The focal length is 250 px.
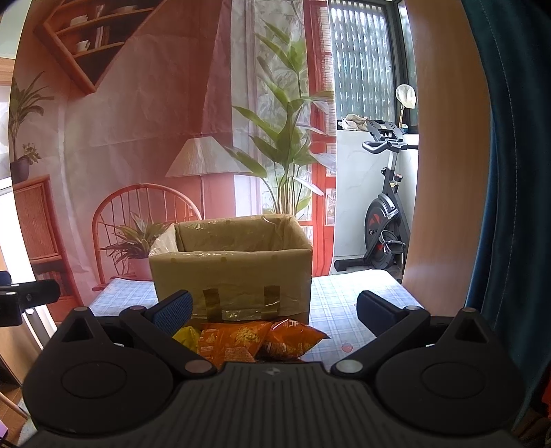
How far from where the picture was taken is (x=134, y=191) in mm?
726

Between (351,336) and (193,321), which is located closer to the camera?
(193,321)

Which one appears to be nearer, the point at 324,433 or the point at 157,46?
the point at 324,433

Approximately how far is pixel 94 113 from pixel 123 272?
0.547 m

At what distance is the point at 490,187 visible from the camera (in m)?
0.330

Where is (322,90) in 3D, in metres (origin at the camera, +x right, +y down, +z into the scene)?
(0.178, -0.496, 0.814)

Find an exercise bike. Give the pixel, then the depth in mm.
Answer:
[386,221], 1416 mm

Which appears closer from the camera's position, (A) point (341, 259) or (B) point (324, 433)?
(B) point (324, 433)

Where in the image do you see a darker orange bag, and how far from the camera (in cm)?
[293,339], 40.0 cm

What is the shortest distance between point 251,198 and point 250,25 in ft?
2.025

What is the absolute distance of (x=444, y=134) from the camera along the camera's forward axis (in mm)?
473

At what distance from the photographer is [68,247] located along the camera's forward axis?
685 millimetres

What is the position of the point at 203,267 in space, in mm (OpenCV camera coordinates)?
(-118, 66, 428)

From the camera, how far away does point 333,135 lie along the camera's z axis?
0.877 meters

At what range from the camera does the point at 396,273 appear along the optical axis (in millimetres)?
1554

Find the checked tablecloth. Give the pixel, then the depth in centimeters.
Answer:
(344, 300), 63.6 centimeters

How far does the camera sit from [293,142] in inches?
33.01

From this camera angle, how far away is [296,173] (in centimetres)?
87.5

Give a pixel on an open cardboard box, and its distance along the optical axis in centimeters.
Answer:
(234, 272), 43.6 centimeters

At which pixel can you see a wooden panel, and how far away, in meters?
(448, 172), 0.484 meters

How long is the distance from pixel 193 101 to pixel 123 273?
0.620 m

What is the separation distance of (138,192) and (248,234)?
1.319 feet
